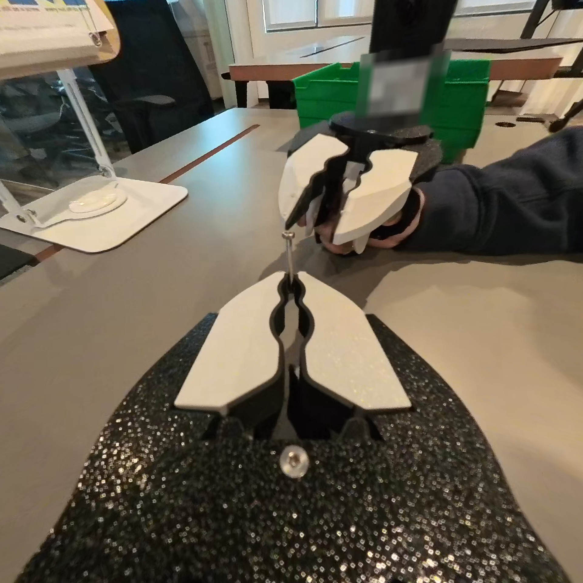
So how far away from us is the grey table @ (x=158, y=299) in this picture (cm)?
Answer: 22.9
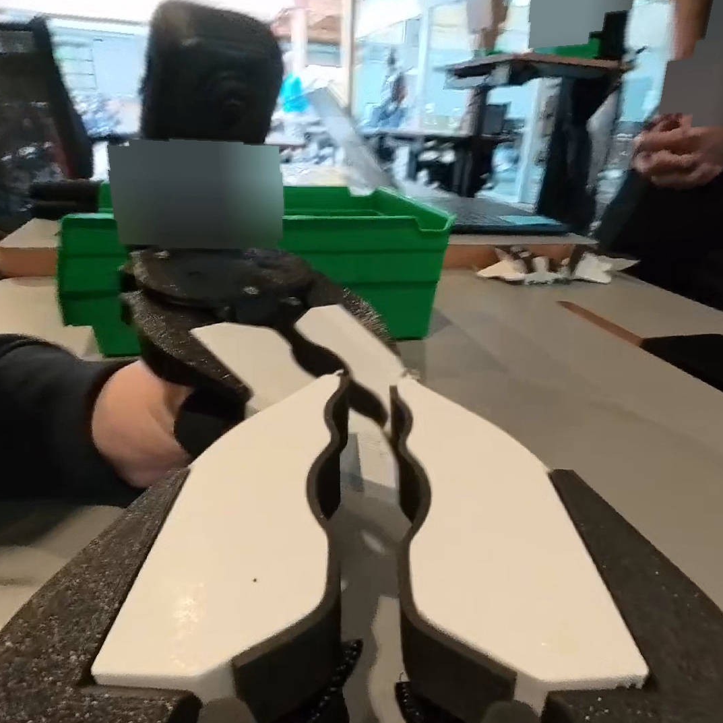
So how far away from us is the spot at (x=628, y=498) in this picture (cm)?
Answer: 27.9
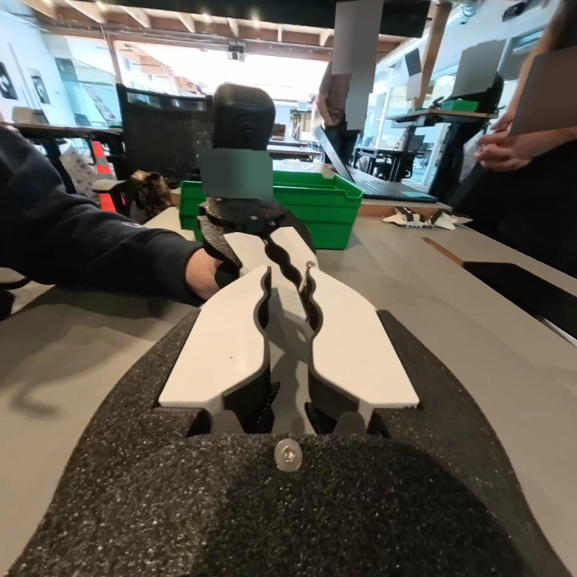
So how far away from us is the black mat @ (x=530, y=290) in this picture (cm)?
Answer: 35.6
